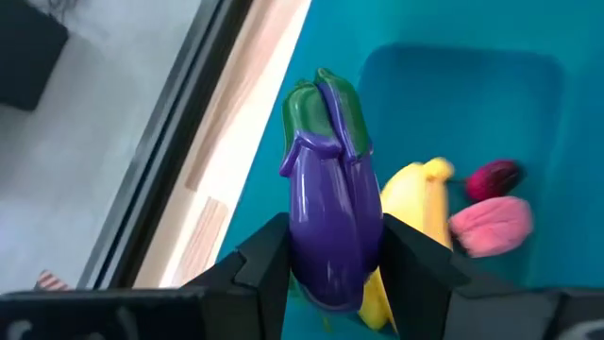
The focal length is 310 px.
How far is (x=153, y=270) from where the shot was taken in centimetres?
21.9

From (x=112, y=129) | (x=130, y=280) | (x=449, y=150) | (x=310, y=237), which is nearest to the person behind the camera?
(x=310, y=237)

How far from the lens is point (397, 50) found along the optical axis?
0.191m

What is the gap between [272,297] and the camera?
0.238 ft

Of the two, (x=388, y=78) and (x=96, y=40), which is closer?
(x=388, y=78)

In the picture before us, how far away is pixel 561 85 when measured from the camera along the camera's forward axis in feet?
0.502

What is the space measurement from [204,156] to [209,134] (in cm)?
1.7

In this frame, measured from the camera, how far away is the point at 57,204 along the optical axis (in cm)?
169.6

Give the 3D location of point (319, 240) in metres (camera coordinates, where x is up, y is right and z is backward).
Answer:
(-0.018, 0.004, -0.081)

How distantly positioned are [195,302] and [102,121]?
206.2 cm

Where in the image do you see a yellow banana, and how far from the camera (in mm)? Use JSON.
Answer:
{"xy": [415, 202], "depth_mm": 133}

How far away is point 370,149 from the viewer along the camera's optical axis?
0.285ft

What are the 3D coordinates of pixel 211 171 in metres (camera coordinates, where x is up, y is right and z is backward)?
(0.001, -0.067, -0.222)

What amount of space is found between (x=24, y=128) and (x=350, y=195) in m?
2.653

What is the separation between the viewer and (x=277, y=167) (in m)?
0.140

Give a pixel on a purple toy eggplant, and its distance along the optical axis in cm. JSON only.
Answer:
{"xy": [327, 212], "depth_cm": 8.1}

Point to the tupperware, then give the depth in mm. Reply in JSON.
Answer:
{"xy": [453, 105], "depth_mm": 171}

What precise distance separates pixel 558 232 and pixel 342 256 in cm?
11.1

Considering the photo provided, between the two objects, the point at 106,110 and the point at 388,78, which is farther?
the point at 106,110

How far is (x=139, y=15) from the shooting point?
1.832 meters
